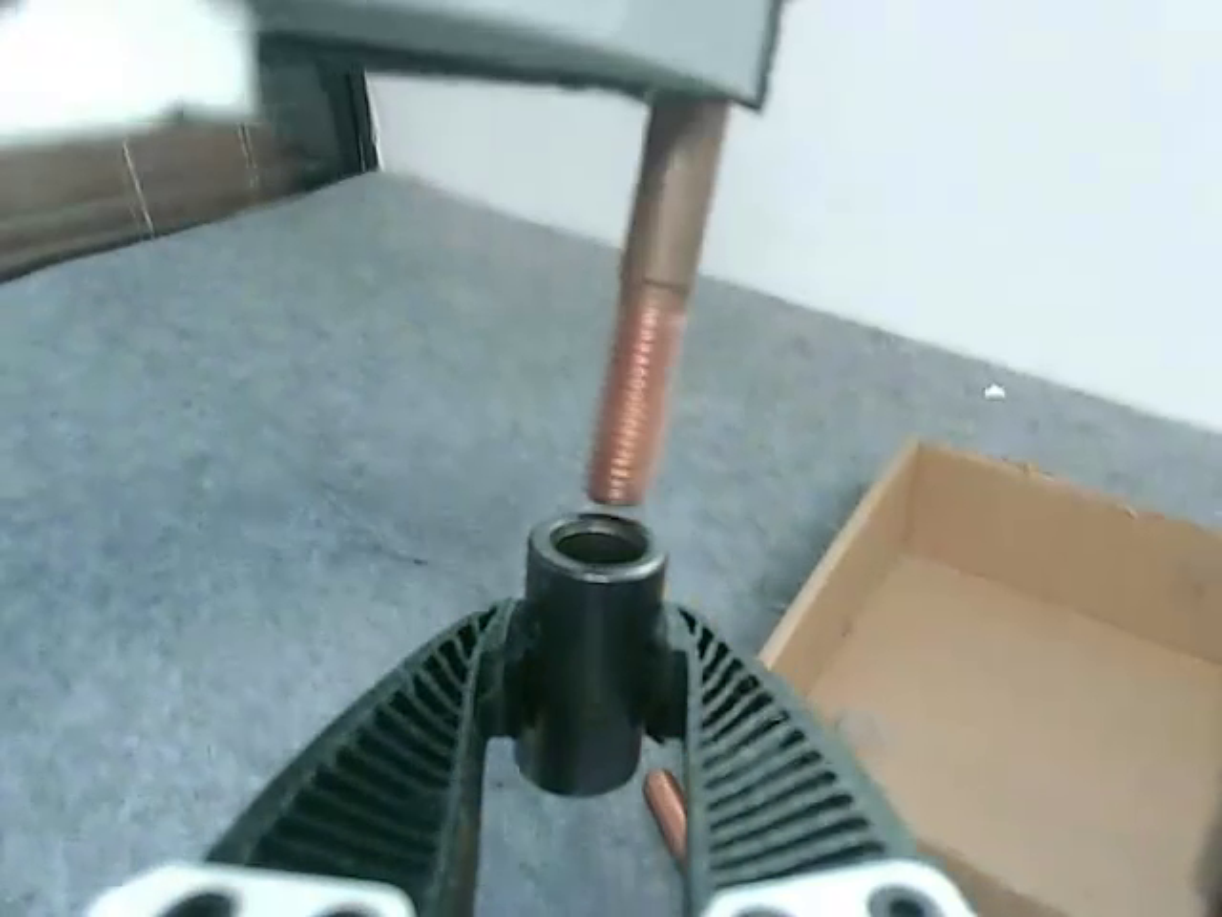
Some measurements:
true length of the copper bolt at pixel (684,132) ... 53 mm.
